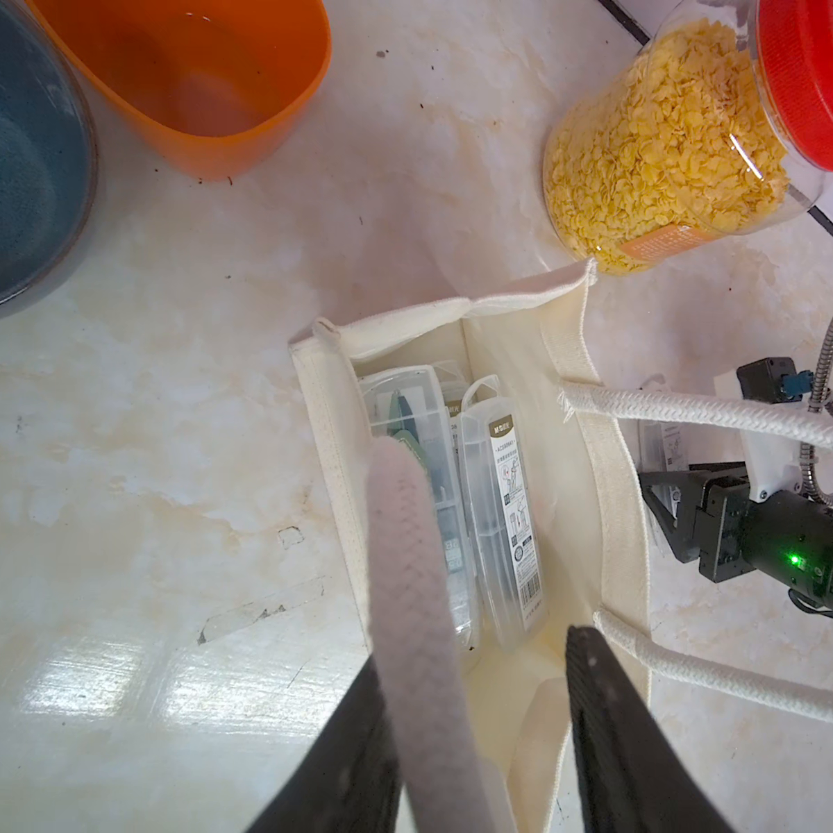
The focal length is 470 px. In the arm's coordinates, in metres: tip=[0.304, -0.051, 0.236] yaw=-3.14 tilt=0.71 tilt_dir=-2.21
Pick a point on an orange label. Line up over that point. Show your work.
Orange label: at (675, 238)
Going straight down, the gripper lands at: (318, 514)
Gap right in the image: about 0.217 m
Gap up in the image: about 0.174 m
Image right, in the arm's axes = (cos(yaw), sin(yaw)) = (cos(-3.14), sin(-3.14)) = (-1.000, -0.002)
Image up, in the arm's axes = (-sin(yaw), cos(yaw)) = (0.002, -1.000)
Move = gap right * image right + gap up * image up = 0.217 * (-1.000, -0.002) + 0.174 * (0.002, -1.000) = (-0.217, -0.174) m
Goal = tip + move = (0.304, -0.051) + (-0.217, -0.174) = (0.087, -0.225) m
Distance to move = sqrt((-0.217)^2 + (-0.174)^2) = 0.278 m
Already lined up (within 0.02 m)? 0.278 >= 0.02, so no
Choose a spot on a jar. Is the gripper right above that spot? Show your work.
Jar: at (767, 94)
Going straight down, the gripper lands at: (318, 514)
Gap right in the image: about 0.183 m
Gap up in the image: about 0.205 m
Image right, in the arm's axes = (cos(yaw), sin(yaw)) = (cos(-3.14), sin(-3.14)) = (-1.000, -0.002)
Image up, in the arm's axes = (-sin(yaw), cos(yaw)) = (0.002, -1.000)
Move = gap right * image right + gap up * image up = 0.183 * (-1.000, -0.002) + 0.205 * (0.002, -1.000) = (-0.183, -0.205) m
Goal = tip + move = (0.304, -0.051) + (-0.183, -0.205) = (0.121, -0.256) m
Distance to move = sqrt((-0.183)^2 + (-0.205)^2) = 0.275 m
Lined up (within 0.02 m)? 0.275 >= 0.02, so no
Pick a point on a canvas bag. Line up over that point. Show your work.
Canvas bag: at (550, 389)
Going straight down, the gripper lands at: (318, 514)
Gap right in the image: about 0.095 m
Gap up in the image: about 0.068 m
Image right, in the arm's axes = (cos(yaw), sin(yaw)) = (cos(-3.14), sin(-3.14)) = (-1.000, -0.002)
Image up, in the arm's axes = (-sin(yaw), cos(yaw)) = (0.002, -1.000)
Move = gap right * image right + gap up * image up = 0.095 * (-1.000, -0.002) + 0.068 * (0.002, -1.000) = (-0.095, -0.068) m
Goal = tip + move = (0.304, -0.051) + (-0.095, -0.068) = (0.209, -0.119) m
Distance to move = sqrt((-0.095)^2 + (-0.068)^2) = 0.117 m
Already lined up (within 0.02 m)? 0.117 >= 0.02, so no
